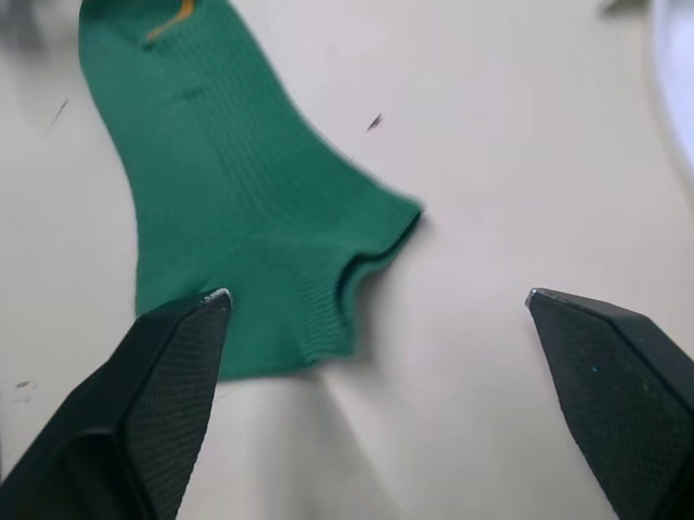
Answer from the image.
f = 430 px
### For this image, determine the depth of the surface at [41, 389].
about 14.0 cm

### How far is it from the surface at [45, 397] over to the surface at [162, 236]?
about 6.5 cm

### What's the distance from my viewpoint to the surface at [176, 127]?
about 18.0 cm

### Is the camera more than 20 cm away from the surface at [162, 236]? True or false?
false

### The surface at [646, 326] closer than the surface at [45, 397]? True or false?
true

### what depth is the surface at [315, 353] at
about 12.8 cm

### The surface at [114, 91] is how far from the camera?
about 19.7 cm

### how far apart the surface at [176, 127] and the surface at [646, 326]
about 17.8 cm

